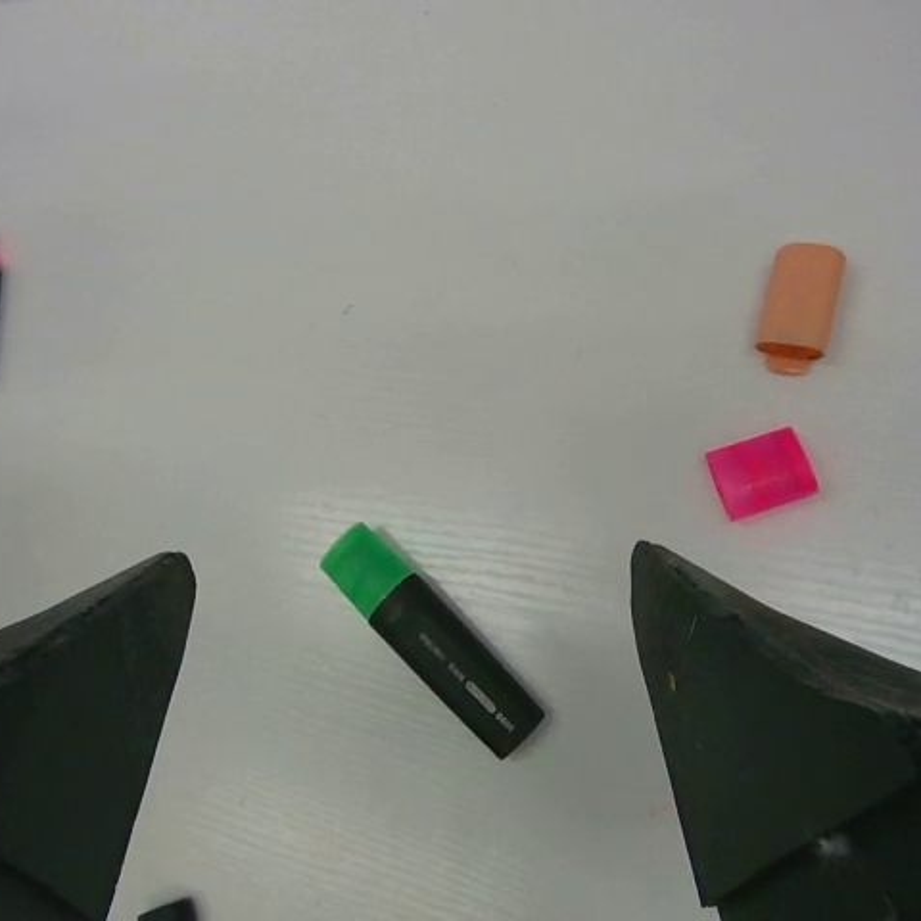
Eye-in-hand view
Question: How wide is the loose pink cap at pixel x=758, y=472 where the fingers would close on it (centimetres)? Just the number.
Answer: 3.1

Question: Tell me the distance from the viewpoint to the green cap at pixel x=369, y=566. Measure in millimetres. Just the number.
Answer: 298

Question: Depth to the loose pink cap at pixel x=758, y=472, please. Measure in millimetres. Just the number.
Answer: 257

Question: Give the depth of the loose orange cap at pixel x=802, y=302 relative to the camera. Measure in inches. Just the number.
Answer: 10.2

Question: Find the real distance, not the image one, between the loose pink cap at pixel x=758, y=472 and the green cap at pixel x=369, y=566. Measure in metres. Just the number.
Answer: 0.147

